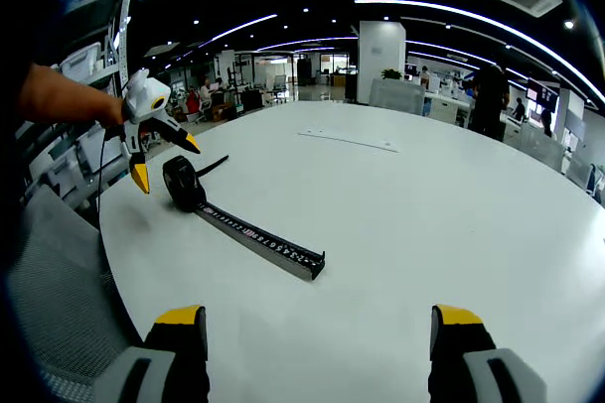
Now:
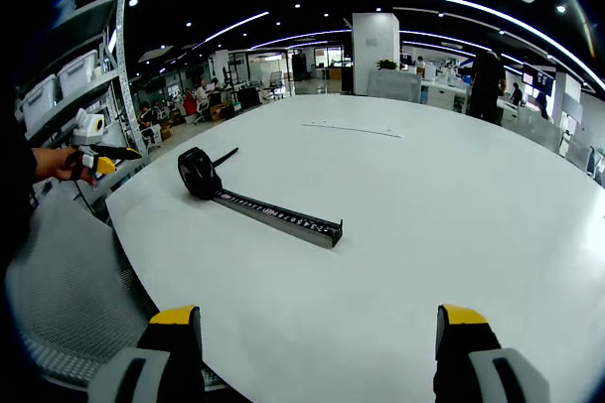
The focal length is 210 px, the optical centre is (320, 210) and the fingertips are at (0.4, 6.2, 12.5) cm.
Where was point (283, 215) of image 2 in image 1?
[263, 239]
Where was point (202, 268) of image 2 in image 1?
[177, 288]
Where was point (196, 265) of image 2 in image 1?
[172, 284]
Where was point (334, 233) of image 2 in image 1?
[314, 266]
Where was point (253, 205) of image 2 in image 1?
[234, 224]
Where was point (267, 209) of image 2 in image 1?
[247, 230]
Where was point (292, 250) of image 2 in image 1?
[272, 278]
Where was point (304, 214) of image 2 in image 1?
[285, 240]
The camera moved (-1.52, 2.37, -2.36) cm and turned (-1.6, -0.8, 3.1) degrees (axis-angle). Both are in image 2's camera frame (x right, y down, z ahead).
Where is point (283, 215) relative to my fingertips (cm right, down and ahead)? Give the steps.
In image 1: (263, 239)
Lens distortion: small
Corrected for the turn = (263, 239) rotated by (1.6, 0.8, -3.1) degrees = (268, 236)
Parallax in y = 236 - 215 = 21 px
Pixels from centre = 236 - 210 = 26 px
Depth = (focal length × move down - pixels from centre × move ahead) / parallax = (210 × 2.37 - 26 × (-2.36)) / 21 = (497.7 - (-61.36)) / 21 = 559.06 / 21 = 26.6 cm
Right of the camera = (x - centre x) × depth / focal length = (283 - 320) × 26.6 / 210 = -4.7 cm
Down from the camera = (y - centre y) × depth / focal length = (215 - 210) × 26.6 / 210 = 0.6 cm
Offset = (right, down, depth) - fingertips = (-4.7, 0.6, 26.6) - (0.4, 6.2, 12.5) = (-5.1, -5.6, 14.1) cm
Would closing now pinch that exact spot? no
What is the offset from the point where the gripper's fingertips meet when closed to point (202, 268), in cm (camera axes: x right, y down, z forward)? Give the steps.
In image 1: (177, 288)
Lens distortion: too large to triangulate
Depth ≈ 21.9 cm
Right of the camera ≈ -14.3 cm
Down from the camera ≈ 7.0 cm
Offset = (right, down, depth) - fingertips = (-14.3, 7.0, 21.9) - (0.4, 6.2, 12.5) = (-14.7, 0.8, 9.4) cm
Would closing now pinch that exact spot? no
